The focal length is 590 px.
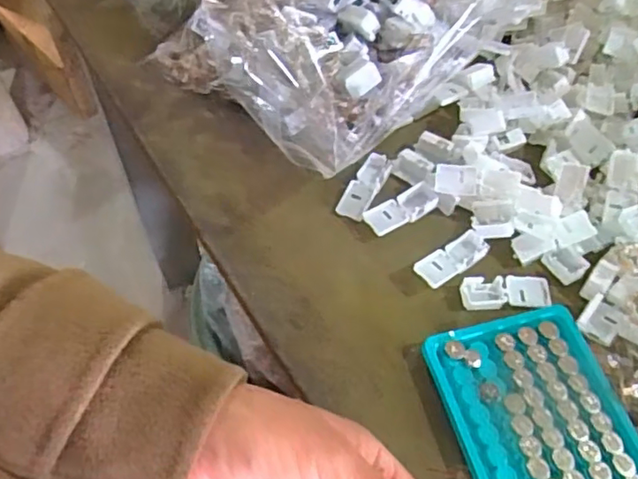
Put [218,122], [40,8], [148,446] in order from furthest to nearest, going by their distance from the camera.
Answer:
[40,8]
[218,122]
[148,446]

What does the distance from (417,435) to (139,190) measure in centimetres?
71.3

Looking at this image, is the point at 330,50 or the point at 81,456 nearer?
the point at 81,456

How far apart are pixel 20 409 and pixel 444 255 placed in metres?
0.253

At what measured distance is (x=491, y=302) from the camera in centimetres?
36.8

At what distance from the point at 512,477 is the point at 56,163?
4.049 ft

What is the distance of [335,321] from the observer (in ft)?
1.195

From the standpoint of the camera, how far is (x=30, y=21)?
121.4cm

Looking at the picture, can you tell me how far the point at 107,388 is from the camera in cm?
24.0

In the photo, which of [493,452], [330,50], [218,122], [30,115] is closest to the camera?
[493,452]

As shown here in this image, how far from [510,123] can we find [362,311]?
0.597 feet

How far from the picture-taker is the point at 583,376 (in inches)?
13.23

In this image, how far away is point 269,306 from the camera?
1.202ft

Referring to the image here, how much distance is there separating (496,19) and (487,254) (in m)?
0.201

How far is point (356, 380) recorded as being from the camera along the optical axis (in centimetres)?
34.3

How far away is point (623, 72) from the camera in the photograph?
445mm

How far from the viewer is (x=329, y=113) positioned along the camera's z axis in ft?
1.295

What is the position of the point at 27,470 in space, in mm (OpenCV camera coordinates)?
(-119, 95, 244)

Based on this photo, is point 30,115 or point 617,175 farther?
point 30,115

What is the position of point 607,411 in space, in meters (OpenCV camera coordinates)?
(0.157, 0.094, 0.325)

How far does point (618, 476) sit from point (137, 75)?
419mm

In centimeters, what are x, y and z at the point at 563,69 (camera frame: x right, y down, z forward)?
(18.5, -12.8, 44.9)
